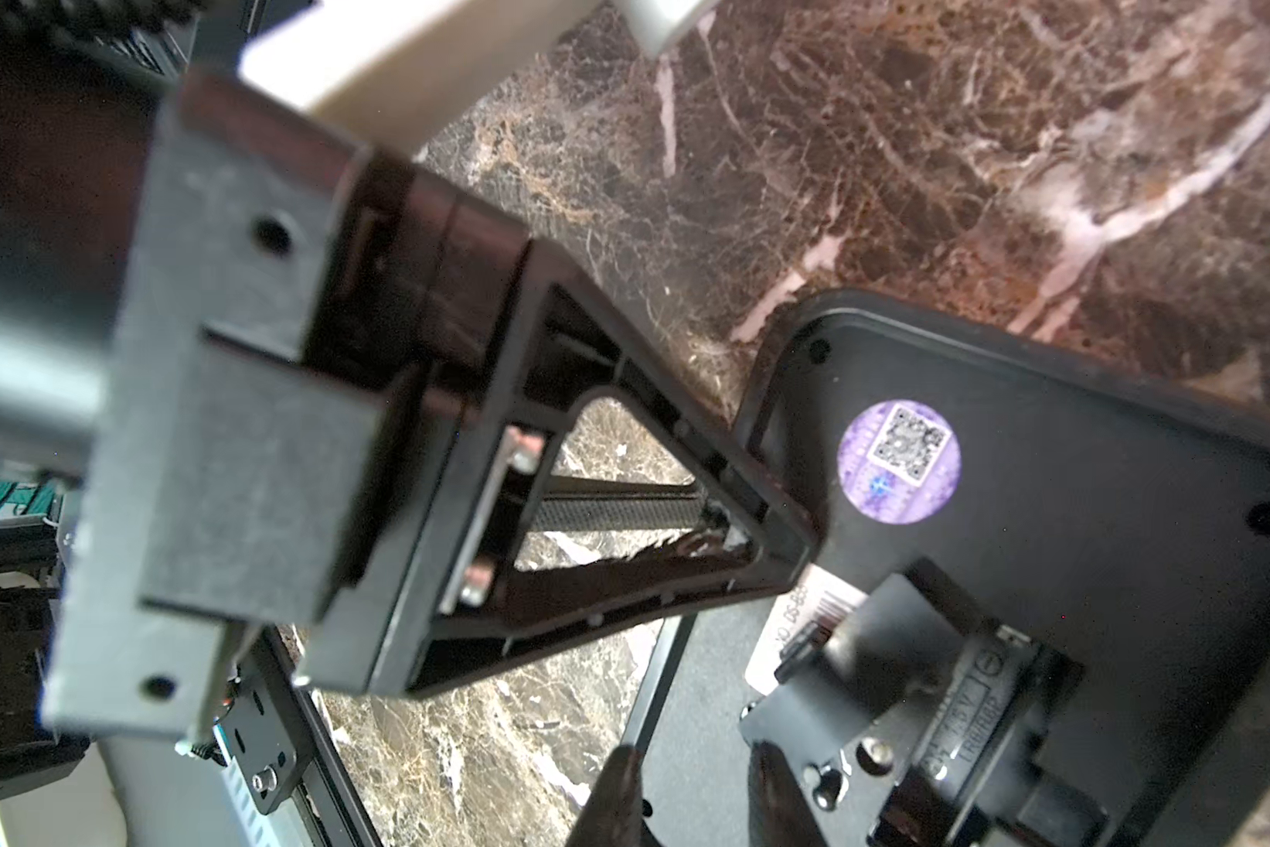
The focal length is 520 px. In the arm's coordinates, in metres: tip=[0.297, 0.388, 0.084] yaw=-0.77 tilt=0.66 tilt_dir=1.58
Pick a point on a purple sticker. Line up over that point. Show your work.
Purple sticker: pixel (899, 461)
Where the gripper would land: (756, 698)
Offset right in the picture ≈ 0.031 m
Offset up in the picture ≈ 0.053 m
Picture right, in the arm's axes = (cos(yaw), sin(yaw)) = (cos(-0.77), sin(-0.77)) = (0.718, -0.696)
Picture up, in the arm's axes = (-sin(yaw), cos(yaw)) = (0.696, 0.718)
Move = offset right * picture right + offset up * picture up = 0.031 * (0.718, -0.696) + 0.053 * (0.696, 0.718) = (0.059, 0.016) m
Target = tip + move = (0.297, 0.388) + (0.059, 0.016) = (0.356, 0.404) m
Length of the move = sqrt(0.059^2 + 0.016^2) = 0.061 m
Lined up to begin with (within 0.02 m)? 0.061 >= 0.02, so no
